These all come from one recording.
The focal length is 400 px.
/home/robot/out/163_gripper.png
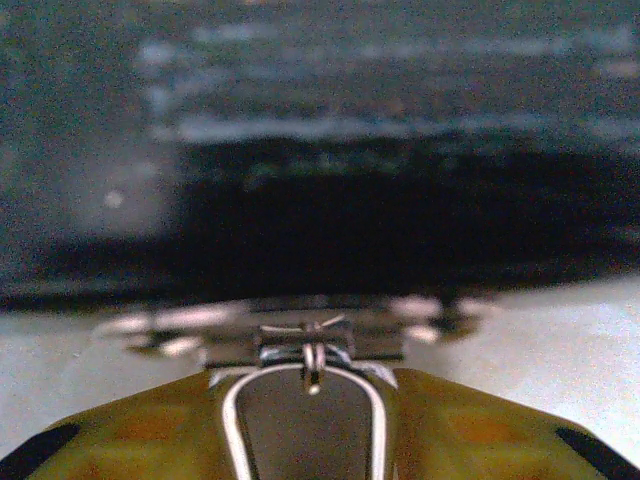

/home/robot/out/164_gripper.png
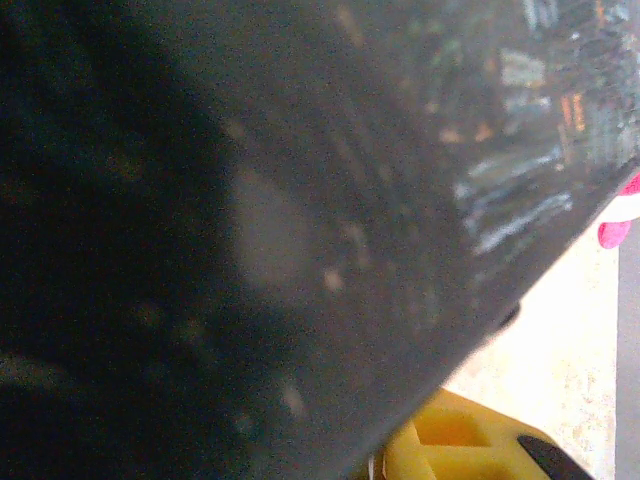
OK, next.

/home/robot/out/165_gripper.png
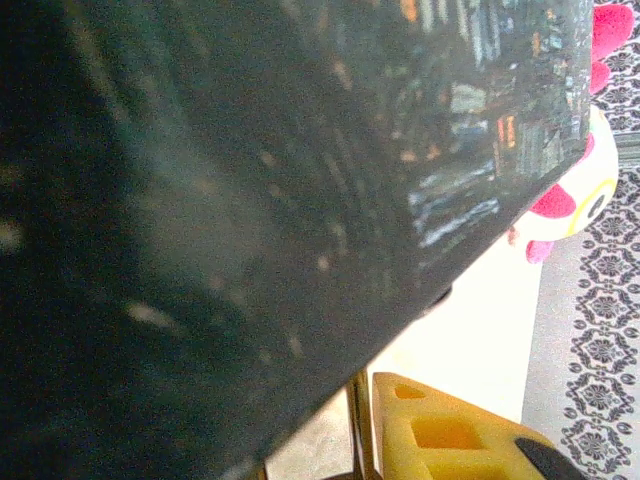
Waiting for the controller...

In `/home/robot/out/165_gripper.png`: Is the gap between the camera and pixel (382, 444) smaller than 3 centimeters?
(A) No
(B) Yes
(A) No
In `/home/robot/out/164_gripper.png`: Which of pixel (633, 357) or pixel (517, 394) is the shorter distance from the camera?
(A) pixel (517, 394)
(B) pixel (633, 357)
(A) pixel (517, 394)
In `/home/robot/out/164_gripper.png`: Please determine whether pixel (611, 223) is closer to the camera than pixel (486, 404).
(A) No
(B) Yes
(A) No
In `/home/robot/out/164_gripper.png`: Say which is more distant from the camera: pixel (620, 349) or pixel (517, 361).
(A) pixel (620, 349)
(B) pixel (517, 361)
(A) pixel (620, 349)
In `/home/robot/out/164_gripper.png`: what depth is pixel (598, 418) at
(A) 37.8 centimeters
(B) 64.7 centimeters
(A) 37.8 centimeters
